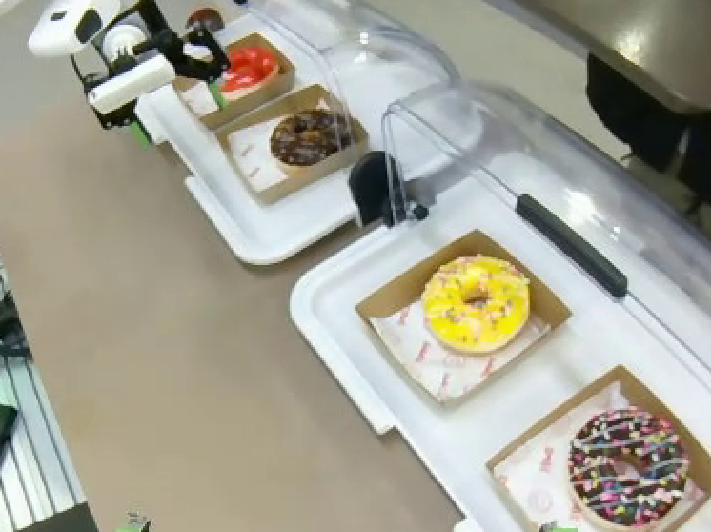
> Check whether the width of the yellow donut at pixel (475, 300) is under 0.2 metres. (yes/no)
yes
